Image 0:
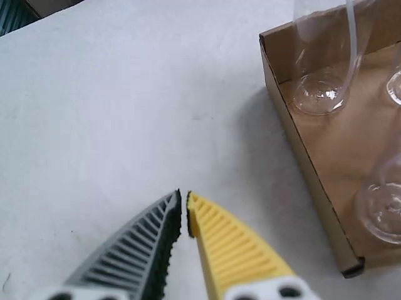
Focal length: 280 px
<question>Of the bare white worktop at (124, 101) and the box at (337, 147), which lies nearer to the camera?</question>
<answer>The box.</answer>
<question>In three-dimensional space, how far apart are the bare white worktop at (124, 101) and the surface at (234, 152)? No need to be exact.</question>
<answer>10cm.</answer>
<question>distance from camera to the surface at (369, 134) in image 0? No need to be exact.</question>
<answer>19cm.</answer>
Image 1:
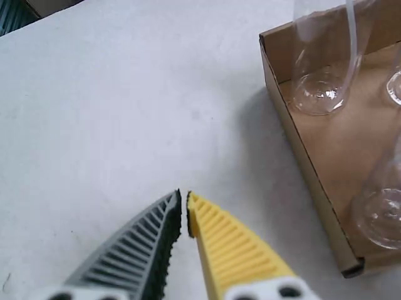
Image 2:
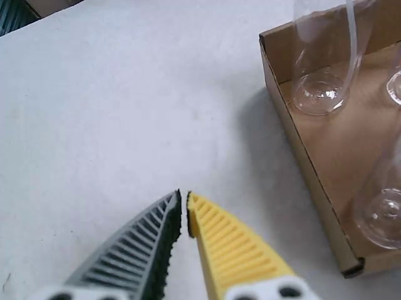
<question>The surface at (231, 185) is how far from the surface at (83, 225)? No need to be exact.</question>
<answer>12cm.</answer>
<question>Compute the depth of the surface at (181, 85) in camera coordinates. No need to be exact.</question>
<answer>26cm.</answer>
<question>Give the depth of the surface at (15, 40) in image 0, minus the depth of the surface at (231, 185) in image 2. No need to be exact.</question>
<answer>9cm.</answer>
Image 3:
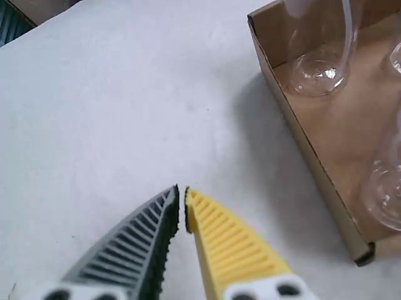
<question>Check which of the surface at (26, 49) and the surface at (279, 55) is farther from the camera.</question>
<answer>The surface at (26, 49).</answer>
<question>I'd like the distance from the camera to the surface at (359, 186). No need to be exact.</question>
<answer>17cm.</answer>
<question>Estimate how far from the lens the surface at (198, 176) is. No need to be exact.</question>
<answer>20cm.</answer>
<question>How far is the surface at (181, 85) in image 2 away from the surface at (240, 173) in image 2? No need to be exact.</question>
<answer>10cm.</answer>
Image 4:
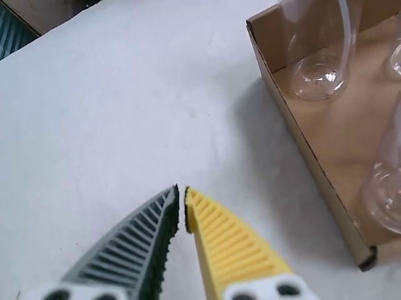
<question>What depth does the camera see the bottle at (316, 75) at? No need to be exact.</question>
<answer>20cm.</answer>
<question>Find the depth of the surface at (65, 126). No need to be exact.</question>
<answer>28cm.</answer>
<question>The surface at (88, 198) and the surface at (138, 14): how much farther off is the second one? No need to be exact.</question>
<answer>8cm.</answer>
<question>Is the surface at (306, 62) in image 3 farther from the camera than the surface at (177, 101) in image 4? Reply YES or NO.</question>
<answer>NO.</answer>
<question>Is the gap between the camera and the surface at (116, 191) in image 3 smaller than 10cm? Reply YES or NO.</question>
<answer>NO.</answer>
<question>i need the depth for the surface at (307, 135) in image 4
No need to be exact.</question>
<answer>19cm.</answer>
